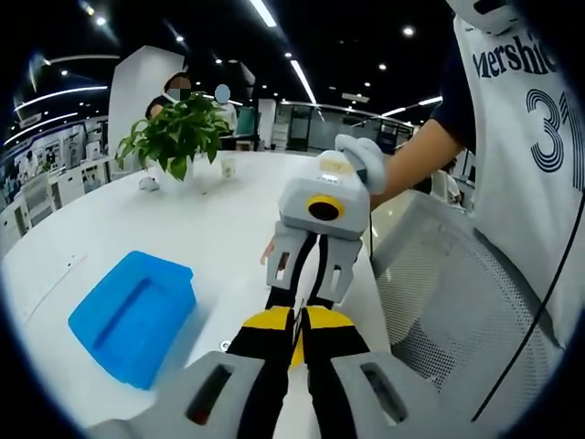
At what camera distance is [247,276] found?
282mm

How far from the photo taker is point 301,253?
17.8cm

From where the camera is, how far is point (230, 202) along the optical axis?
1.758 feet

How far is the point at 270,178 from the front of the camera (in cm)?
82.2

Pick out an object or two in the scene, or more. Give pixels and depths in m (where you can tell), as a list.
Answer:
- tweezers (296, 330)
- mesh chair (458, 302)
- potted plant (174, 138): 0.396 m

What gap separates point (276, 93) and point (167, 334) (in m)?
6.42

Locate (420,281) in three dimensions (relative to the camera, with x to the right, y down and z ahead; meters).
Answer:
(0.185, 0.090, 0.229)

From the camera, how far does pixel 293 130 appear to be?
19.256ft

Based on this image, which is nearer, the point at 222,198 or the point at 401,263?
the point at 401,263

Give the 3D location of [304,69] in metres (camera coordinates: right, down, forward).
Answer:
(0.218, -3.446, 3.411)

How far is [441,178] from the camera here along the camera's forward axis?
152.4cm

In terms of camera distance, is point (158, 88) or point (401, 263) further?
point (158, 88)

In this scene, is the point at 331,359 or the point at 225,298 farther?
the point at 225,298

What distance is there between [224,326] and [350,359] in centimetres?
19.5

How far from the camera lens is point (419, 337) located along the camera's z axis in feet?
0.59

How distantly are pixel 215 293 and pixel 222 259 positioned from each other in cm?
7.9

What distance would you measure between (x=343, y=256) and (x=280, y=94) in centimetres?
638.8

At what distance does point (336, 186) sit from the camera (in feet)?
0.41
